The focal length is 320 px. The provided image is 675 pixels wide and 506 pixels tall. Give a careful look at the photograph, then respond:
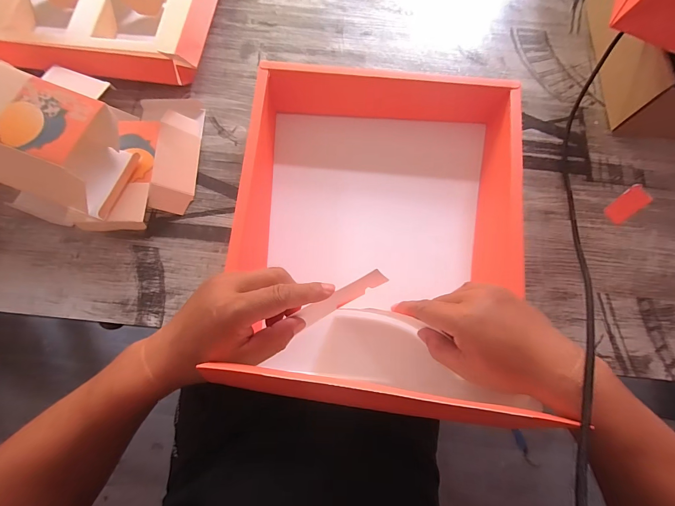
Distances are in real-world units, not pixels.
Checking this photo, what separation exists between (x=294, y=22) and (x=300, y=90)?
0.168 m

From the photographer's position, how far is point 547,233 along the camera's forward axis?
0.407 m

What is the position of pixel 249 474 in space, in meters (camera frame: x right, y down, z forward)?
(-0.107, 0.267, 0.385)

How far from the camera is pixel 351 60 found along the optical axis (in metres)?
0.473

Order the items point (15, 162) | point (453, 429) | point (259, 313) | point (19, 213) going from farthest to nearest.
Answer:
point (453, 429)
point (19, 213)
point (15, 162)
point (259, 313)

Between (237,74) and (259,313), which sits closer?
(259,313)

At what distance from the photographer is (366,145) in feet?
1.476

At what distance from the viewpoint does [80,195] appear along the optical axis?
0.338 meters

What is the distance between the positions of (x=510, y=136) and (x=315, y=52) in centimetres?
30.4

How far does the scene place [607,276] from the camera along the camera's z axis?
1.277ft

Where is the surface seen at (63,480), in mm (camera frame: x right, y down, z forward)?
(-224, 186, 261)

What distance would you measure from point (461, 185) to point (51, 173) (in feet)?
1.536

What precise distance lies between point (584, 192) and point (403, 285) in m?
0.275

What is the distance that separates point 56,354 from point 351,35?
1281mm

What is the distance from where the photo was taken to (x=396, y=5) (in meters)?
0.510

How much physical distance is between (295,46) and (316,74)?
0.112 metres

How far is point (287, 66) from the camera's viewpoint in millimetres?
399

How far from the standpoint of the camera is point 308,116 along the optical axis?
17.04 inches

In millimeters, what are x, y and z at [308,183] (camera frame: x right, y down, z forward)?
(-38, -93, 430)

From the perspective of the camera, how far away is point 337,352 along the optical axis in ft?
1.165

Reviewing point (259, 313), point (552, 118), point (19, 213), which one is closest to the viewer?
point (259, 313)

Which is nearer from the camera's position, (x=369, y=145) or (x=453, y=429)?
(x=369, y=145)

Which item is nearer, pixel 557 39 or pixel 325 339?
pixel 325 339
